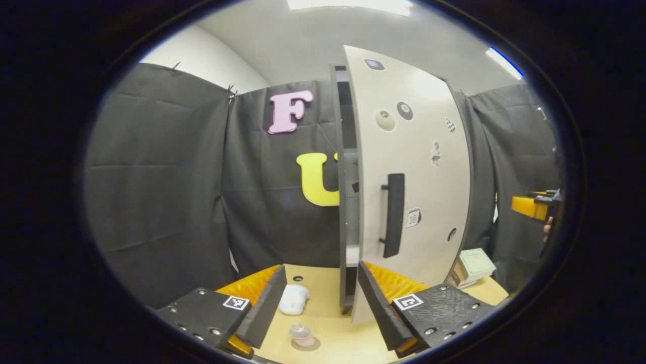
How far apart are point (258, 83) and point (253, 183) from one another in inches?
72.68

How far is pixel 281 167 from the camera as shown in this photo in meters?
0.894

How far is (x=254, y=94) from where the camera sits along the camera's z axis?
3.102ft

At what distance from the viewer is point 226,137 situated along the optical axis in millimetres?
917

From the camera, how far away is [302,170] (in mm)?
875

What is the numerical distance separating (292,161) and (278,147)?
0.136 meters

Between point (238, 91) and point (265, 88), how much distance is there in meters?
0.461

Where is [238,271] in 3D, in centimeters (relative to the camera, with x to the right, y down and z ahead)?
(-60.8, 71.7, 89.0)

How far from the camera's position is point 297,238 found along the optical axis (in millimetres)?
882

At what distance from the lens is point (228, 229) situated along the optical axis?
894 millimetres

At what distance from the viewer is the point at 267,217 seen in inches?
35.06

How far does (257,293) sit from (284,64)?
2.539 meters

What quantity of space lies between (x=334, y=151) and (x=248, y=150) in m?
0.532

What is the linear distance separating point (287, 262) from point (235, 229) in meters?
0.412

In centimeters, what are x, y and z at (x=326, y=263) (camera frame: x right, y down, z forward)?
(2.7, 54.9, 88.3)

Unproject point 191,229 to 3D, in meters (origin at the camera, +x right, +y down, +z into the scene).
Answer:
(-0.730, 0.284, 0.645)

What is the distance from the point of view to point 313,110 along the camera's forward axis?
2.972 feet

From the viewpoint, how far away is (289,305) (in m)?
0.434
